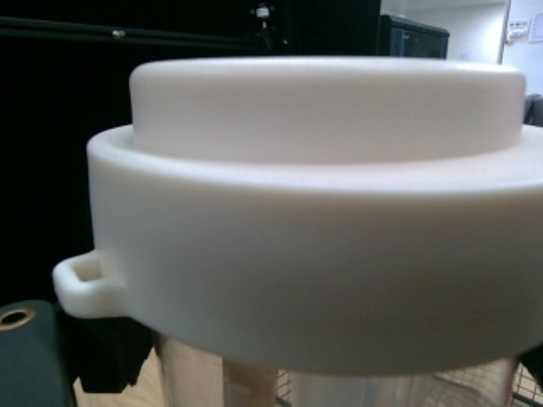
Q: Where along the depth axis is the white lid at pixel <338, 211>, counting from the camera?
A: 4.5 cm
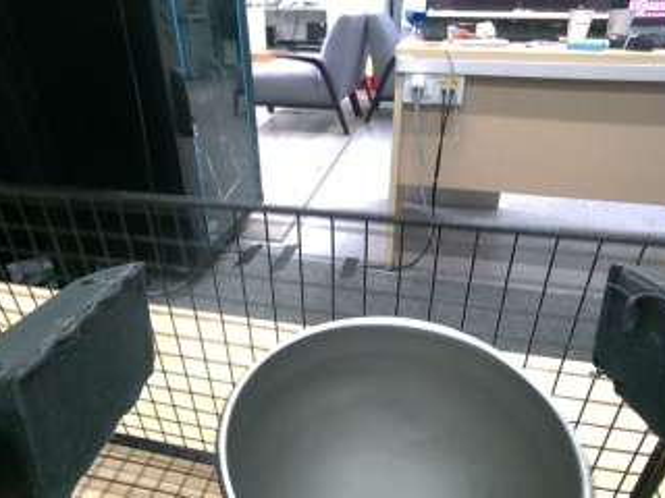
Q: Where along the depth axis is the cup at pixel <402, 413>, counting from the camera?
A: 15.0 cm
